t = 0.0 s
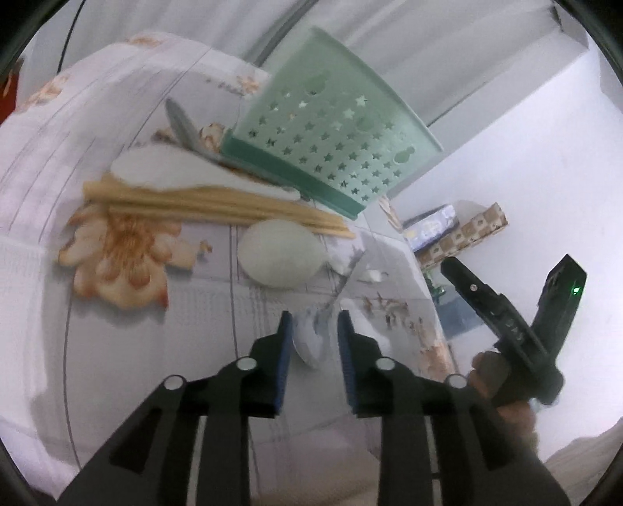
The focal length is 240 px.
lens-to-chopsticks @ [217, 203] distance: 17cm.
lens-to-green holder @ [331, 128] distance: 20cm.
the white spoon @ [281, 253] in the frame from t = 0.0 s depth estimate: 19cm.
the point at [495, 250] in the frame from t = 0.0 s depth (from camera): 136cm.
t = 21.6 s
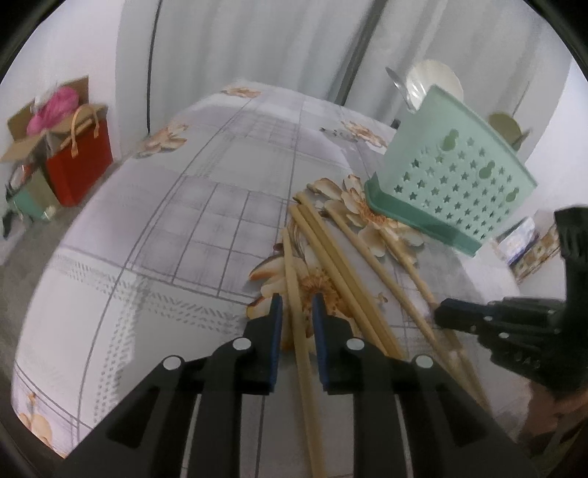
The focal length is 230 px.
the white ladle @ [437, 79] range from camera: 15cm.
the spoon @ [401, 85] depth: 17cm.
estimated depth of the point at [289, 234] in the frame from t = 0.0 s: 20cm.
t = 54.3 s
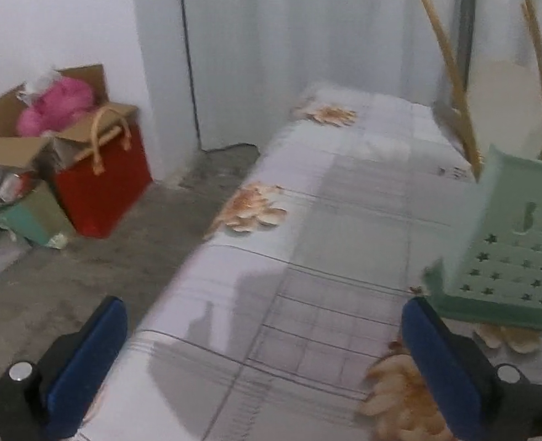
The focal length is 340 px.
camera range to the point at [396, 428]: 17cm.
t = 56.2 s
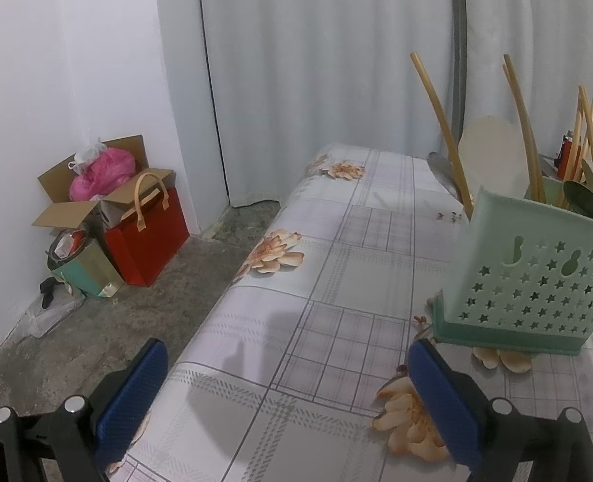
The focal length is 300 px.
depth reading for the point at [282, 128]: 118cm.
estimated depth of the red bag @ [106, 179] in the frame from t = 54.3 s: 98cm.
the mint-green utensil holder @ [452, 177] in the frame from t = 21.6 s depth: 17cm.
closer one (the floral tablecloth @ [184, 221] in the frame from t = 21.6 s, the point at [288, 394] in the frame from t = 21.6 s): The point at [288, 394] in the frame from t = 21.6 s.
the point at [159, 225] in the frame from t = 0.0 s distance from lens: 13cm.
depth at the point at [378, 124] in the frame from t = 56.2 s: 105cm.
